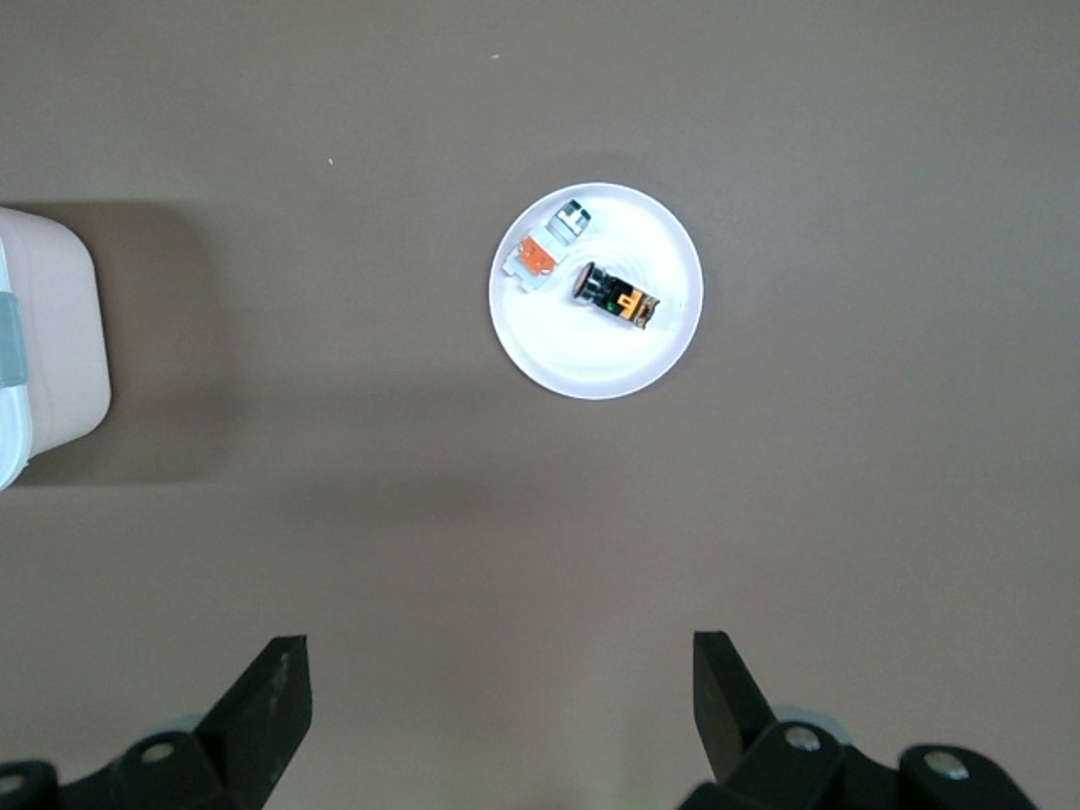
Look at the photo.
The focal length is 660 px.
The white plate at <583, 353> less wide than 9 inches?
yes
